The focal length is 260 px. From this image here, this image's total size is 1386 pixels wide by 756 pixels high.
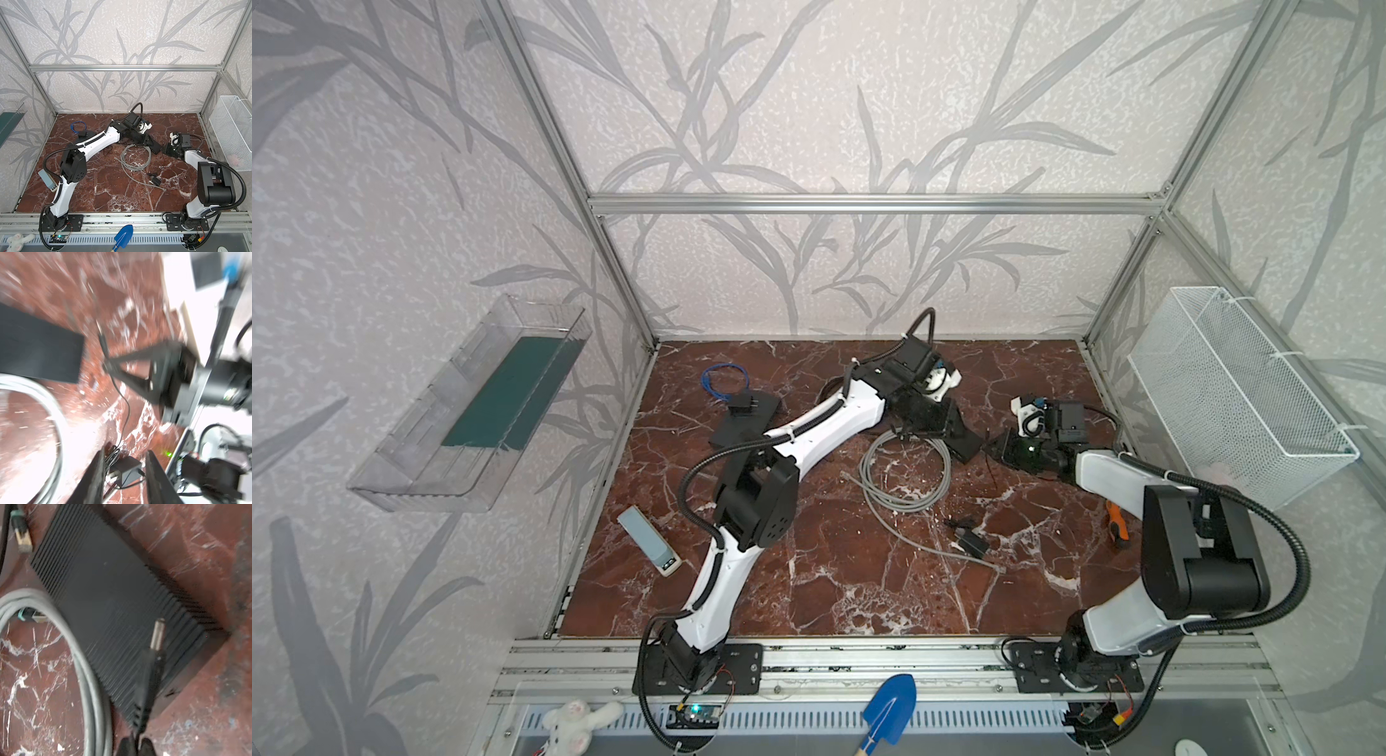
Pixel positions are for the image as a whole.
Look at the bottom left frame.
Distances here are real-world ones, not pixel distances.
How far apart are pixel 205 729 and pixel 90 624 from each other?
0.085 metres

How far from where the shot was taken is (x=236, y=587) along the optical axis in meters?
0.135

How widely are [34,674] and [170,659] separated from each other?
0.522 feet

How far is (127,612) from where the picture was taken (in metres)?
0.147

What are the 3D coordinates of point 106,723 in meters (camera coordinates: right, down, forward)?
(-0.012, 0.056, 0.181)

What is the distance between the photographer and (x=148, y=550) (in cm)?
16.8

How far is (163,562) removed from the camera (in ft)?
0.529

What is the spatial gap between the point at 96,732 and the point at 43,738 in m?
0.083

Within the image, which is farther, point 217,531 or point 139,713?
point 217,531

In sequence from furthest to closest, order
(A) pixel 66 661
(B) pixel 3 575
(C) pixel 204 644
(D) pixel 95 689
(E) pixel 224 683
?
(B) pixel 3 575 > (A) pixel 66 661 > (D) pixel 95 689 > (E) pixel 224 683 > (C) pixel 204 644

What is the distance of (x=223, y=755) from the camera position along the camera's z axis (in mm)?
142

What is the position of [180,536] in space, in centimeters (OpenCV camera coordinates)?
(3.3, -5.3, 15.4)

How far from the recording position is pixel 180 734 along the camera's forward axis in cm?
15.7

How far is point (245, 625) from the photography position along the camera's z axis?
0.434 feet

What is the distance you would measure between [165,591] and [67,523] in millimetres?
92

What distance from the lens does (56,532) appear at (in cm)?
18.6

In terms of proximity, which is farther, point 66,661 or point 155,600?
point 66,661
